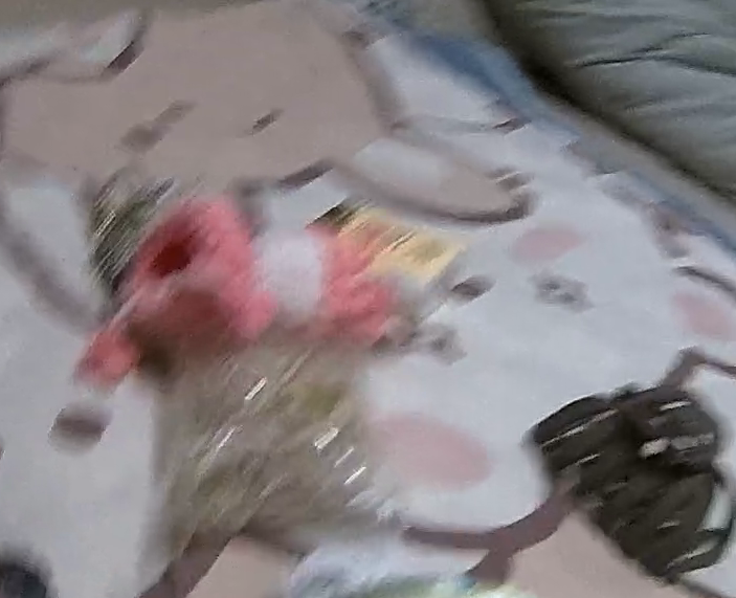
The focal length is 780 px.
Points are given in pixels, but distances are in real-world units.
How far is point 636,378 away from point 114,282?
263 millimetres

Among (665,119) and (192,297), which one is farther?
(665,119)

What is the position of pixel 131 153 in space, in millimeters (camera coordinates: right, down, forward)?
(-149, -95, 469)

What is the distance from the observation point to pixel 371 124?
57.2 cm

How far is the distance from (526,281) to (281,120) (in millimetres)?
224

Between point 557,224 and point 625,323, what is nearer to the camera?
point 625,323

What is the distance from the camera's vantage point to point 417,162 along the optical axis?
532 millimetres

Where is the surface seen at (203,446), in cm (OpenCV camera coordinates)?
(-5.5, 4.7, 25.1)

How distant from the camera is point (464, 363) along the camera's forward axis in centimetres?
36.3

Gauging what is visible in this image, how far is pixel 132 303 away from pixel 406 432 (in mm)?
124

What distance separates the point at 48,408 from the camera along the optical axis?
0.287 metres

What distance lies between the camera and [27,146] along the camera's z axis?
1.481 feet

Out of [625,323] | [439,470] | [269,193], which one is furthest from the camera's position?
[269,193]

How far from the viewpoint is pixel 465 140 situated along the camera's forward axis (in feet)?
1.860

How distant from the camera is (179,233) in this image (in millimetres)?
298

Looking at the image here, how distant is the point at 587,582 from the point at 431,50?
0.502 metres

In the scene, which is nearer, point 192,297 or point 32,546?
point 32,546

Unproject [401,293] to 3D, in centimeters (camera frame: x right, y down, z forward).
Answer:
(1.6, -0.3, 37.3)

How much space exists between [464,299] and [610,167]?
0.757 feet

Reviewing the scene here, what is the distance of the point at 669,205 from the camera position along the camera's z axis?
1.822 feet

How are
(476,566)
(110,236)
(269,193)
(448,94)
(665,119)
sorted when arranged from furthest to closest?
(665,119) > (448,94) > (269,193) > (110,236) > (476,566)

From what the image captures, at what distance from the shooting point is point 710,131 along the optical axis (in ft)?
2.178

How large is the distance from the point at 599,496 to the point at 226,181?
11.31 inches
